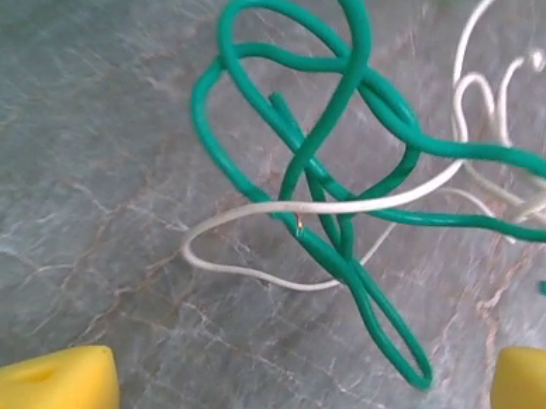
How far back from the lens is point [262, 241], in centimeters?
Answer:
17.1 cm
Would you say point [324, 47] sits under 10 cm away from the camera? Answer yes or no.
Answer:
No
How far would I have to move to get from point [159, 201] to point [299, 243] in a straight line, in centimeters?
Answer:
4.5 cm
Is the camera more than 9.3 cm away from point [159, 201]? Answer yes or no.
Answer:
Yes
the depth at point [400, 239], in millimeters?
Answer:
191 mm
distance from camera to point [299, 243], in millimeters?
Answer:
176 mm
